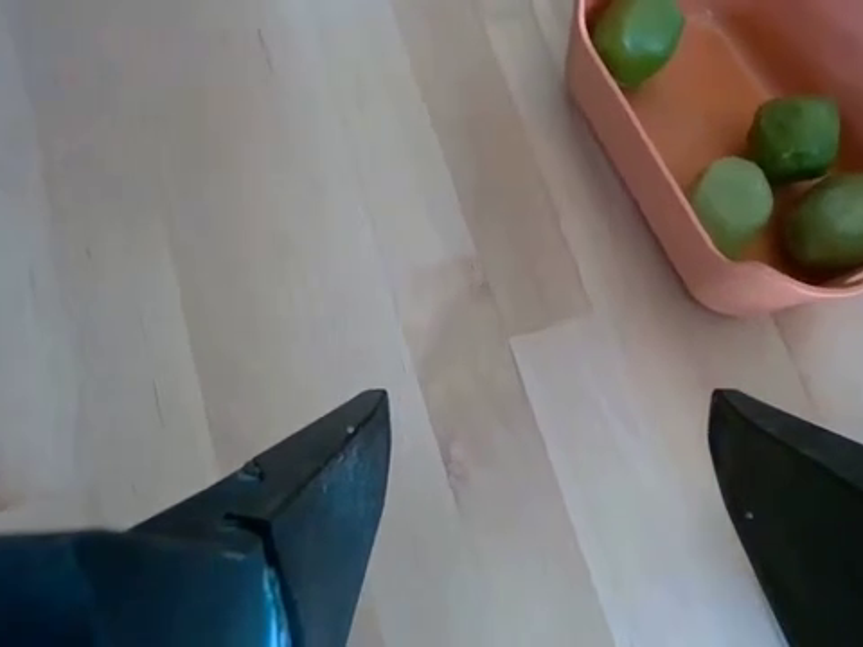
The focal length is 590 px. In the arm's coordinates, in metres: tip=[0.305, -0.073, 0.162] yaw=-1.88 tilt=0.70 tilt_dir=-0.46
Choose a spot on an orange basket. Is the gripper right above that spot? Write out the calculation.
Orange basket: at (842, 51)
Going straight down, the gripper lands at: (472, 481)
Offset right in the picture ≈ 0.187 m
Offset up in the picture ≈ 0.214 m
Picture right, in the arm's axes = (cos(yaw), sin(yaw)) = (cos(-1.88), sin(-1.88)) = (-0.304, -0.953)
Picture up, in the arm's axes = (-sin(yaw), cos(yaw)) = (0.953, -0.304)
Move = offset right · picture right + offset up · picture up = 0.187 · (-0.304, -0.953) + 0.214 · (0.953, -0.304) = (0.147, -0.243) m
Goal = tip + move = (0.305, -0.073) + (0.147, -0.243) = (0.452, -0.316) m
Length of the move = √(0.147² + (-0.243)²) = 0.284 m
Lined up (within 0.02 m)? 0.284 ≥ 0.02, so no
